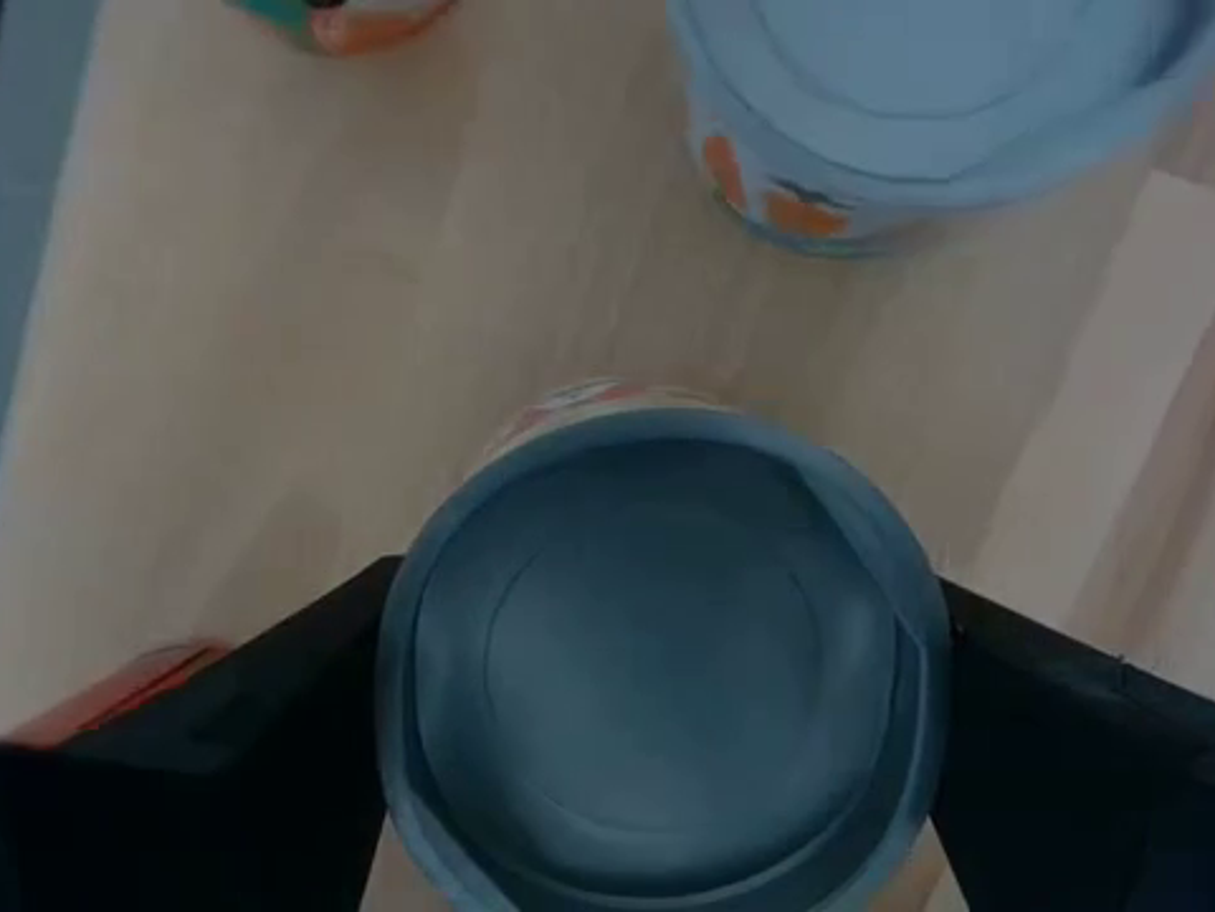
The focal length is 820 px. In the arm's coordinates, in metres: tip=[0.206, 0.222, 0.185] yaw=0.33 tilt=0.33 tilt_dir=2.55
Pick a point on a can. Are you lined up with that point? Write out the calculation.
Can: pixel (659, 665)
Going straight down, the gripper lands at: (665, 607)
Error right in the image ≈ 0.001 m
Error up in the image ≈ -0.003 m
Image right, in the arm's axes = (cos(yaw), sin(yaw)) = (cos(0.33), sin(0.33)) = (0.946, 0.324)
Image up, in the arm's axes = (-sin(yaw), cos(yaw)) = (-0.324, 0.946)
Move = error right * image right + error up * image up = 0.001 * (0.946, 0.324) + (-0.003) * (-0.324, 0.946) = (0.002, -0.003) m
Goal = tip + move = (0.206, 0.222) + (0.002, -0.003) = (0.208, 0.219) m
Length of the move = sqrt(0.002^2 + (-0.003)^2) = 0.004 m
Lined up (within 0.02 m)? 0.004 < 0.02, so yes
